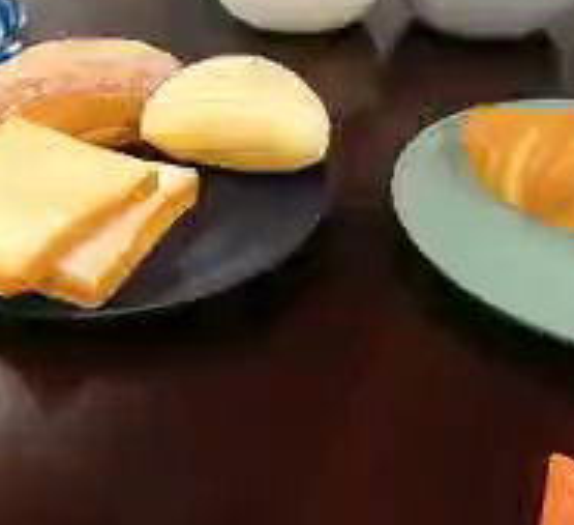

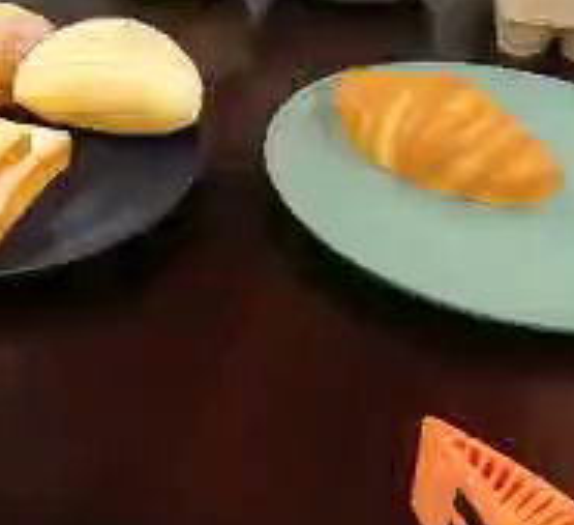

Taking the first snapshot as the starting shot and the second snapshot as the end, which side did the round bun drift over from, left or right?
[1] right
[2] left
[1]

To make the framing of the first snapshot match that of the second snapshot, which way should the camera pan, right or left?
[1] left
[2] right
[2]

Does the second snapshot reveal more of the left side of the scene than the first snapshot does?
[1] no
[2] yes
[1]

